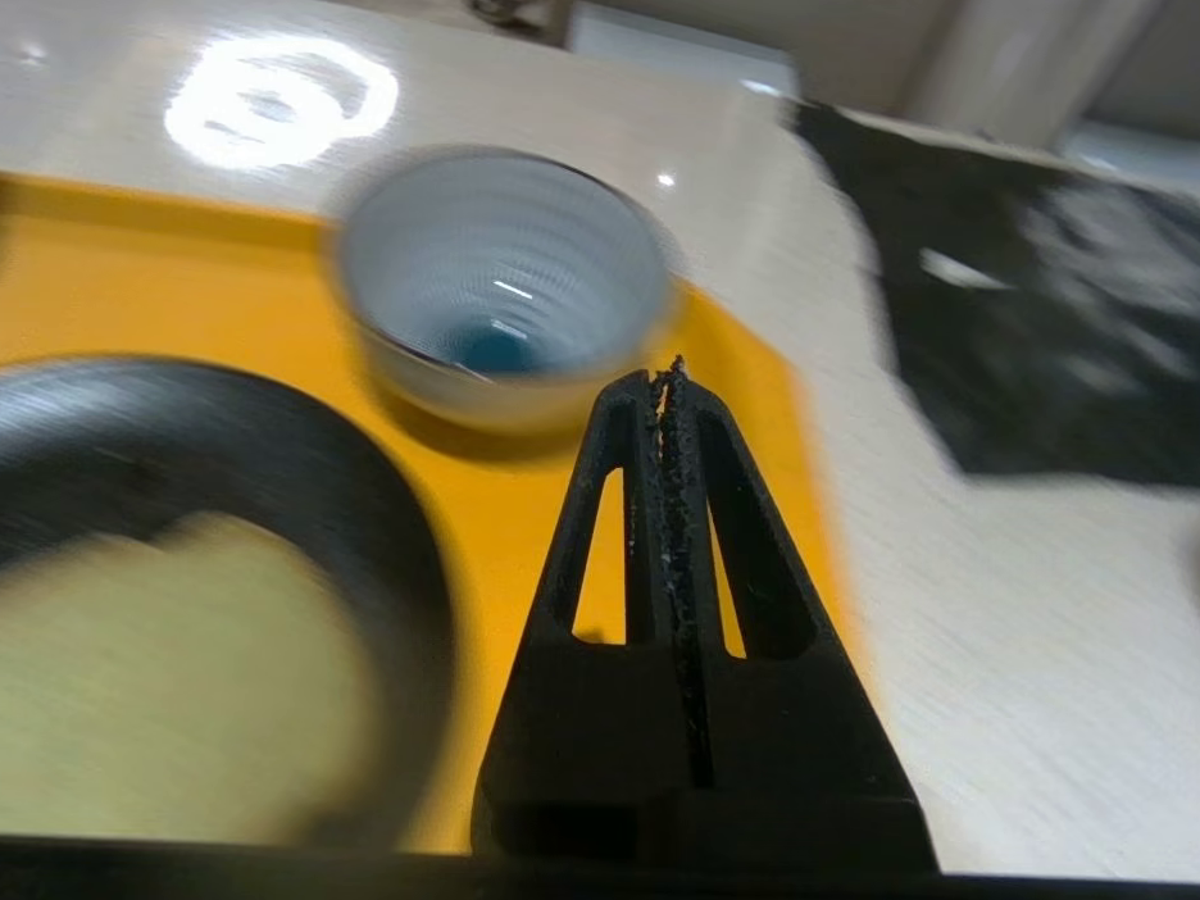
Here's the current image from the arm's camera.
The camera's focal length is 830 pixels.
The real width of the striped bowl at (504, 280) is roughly 0.11 m.
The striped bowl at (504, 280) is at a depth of 0.32 m.
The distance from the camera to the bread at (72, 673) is 0.20 m.
